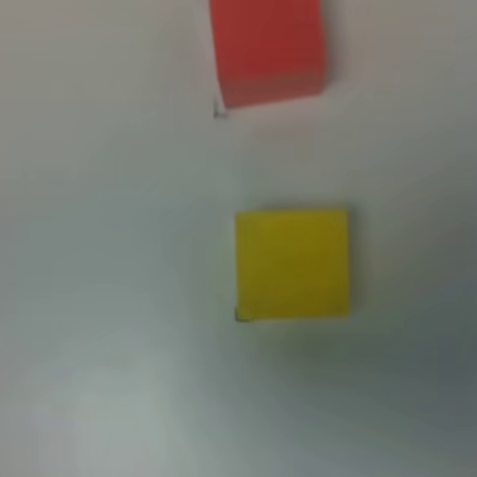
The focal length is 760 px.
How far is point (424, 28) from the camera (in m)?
0.311
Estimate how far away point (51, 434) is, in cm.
31.5
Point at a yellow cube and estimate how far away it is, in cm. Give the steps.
Pixel: (294, 264)
Endpoints: (235, 265), (349, 262)
Apparent span = sqrt((349 - 235)**2 + (265 - 262)**2) = 114 px
Real span ~ 4.1 cm
Depth = focal length * real span / apparent span = 760 * 4.1 / 114 = 27.3 cm
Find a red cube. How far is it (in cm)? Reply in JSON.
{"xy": [268, 52], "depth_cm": 27.6}
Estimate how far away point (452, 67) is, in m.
0.309
